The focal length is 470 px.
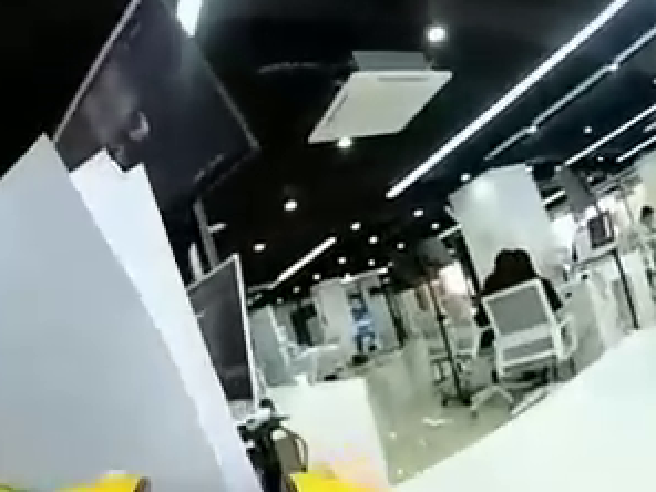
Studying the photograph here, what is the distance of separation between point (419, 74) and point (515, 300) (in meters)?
1.634

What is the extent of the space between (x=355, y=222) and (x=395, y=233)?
0.569 meters

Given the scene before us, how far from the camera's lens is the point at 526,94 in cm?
457.9

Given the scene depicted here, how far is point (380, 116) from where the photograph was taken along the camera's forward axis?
3551 mm

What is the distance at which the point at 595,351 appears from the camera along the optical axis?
2.949 meters

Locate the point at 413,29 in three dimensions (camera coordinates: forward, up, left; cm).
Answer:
(311.3, 154.4, -68.9)

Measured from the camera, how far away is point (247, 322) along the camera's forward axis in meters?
0.672

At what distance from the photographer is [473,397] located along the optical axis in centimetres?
373.9

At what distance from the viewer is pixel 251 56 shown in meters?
2.864

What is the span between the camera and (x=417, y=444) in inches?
133.06

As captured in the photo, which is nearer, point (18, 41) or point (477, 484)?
point (477, 484)

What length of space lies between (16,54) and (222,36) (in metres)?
1.224

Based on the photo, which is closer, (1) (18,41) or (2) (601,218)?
(1) (18,41)

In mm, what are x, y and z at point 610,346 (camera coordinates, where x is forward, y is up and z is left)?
(2925, -676, -2126)

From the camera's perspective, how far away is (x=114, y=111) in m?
0.761

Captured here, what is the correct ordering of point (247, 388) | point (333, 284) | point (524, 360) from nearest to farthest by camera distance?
point (247, 388) → point (524, 360) → point (333, 284)

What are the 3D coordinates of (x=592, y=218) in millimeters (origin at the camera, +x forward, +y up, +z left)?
(3089, 221, -2008)

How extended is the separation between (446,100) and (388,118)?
3.163ft

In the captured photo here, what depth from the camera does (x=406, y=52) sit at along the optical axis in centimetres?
326.0

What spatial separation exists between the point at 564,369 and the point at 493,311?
865mm

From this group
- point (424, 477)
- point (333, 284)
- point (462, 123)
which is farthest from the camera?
point (333, 284)

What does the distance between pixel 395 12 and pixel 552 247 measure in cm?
429.1

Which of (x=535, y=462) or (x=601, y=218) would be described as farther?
(x=601, y=218)
